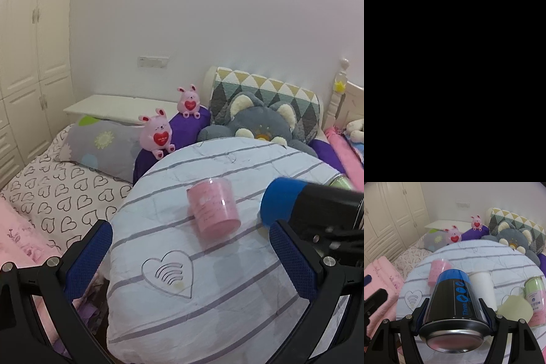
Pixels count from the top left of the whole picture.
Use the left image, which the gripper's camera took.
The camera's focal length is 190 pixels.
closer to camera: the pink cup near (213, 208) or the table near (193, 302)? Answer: Looking at the pink cup near (213, 208) and the table near (193, 302), what sits nearer the lens is the table.
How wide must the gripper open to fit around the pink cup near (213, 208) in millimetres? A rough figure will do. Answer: The real width of the pink cup near (213, 208) is roughly 62 mm.
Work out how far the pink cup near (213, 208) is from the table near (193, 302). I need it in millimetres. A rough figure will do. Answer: The Euclidean distance from the pink cup near (213, 208) to the table near (193, 302) measures 121 mm.
